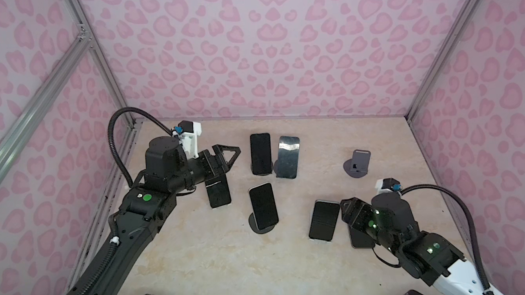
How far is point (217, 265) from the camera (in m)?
0.853
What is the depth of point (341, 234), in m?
0.912
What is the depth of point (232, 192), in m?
1.009
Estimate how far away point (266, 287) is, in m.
0.818
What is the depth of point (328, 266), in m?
0.855
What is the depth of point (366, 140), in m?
1.157
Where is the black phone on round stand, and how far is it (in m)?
(262, 197), 0.837 m
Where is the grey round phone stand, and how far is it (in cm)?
(357, 167), 102.7 cm
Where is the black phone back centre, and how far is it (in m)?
(260, 145), 0.995 m
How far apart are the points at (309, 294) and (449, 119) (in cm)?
77.5
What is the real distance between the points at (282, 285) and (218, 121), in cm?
68.1
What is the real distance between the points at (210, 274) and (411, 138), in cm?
91.6
